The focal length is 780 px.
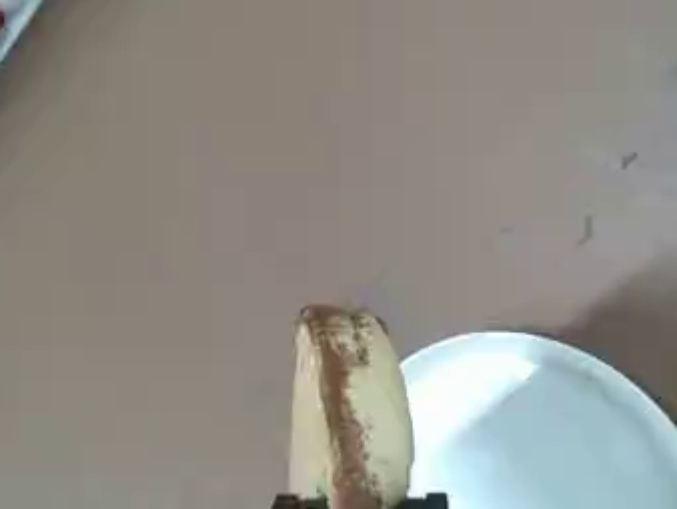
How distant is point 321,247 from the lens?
41.5 centimetres

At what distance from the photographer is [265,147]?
17.08 inches

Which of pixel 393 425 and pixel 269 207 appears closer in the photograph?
pixel 393 425

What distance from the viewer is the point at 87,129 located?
0.517 metres

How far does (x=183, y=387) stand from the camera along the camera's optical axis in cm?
47.8

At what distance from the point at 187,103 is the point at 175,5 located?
0.057 m

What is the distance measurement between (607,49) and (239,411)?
0.279m

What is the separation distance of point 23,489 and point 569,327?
43.2 cm

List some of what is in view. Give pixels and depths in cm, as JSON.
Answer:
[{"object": "tan bread slice", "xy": [349, 415], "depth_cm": 13.7}]

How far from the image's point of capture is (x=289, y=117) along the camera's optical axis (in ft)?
1.390

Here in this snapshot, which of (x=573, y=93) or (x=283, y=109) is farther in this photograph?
(x=283, y=109)

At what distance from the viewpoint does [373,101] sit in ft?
1.289

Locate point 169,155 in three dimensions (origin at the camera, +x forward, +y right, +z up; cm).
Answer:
(47.6, -10.0, 5.9)

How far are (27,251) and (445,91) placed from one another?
1.101 ft

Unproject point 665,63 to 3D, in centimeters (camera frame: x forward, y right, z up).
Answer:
(31.1, 13.5, 7.9)

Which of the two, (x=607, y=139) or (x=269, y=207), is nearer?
(x=607, y=139)

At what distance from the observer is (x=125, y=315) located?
1.655 feet

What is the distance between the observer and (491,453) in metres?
0.349
